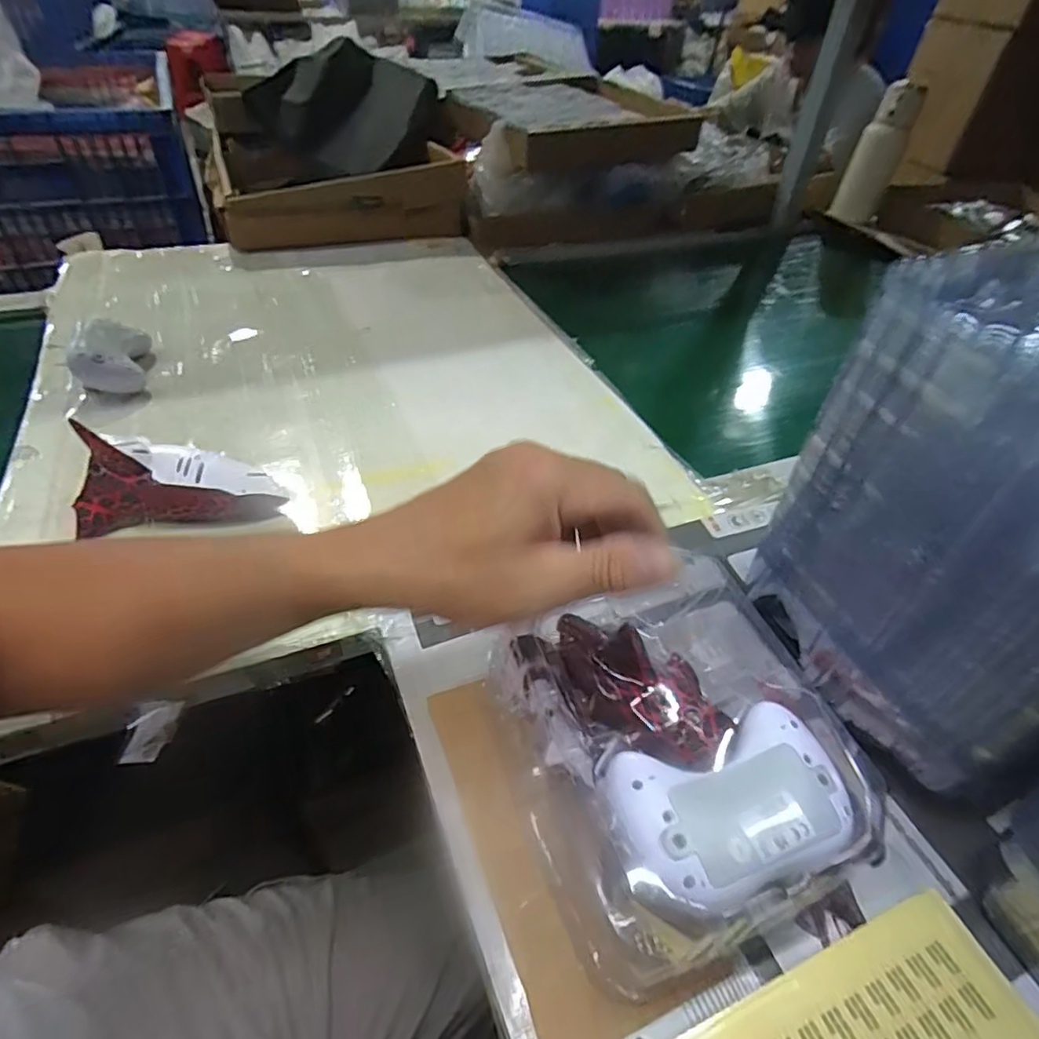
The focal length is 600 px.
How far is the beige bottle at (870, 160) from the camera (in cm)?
112.0
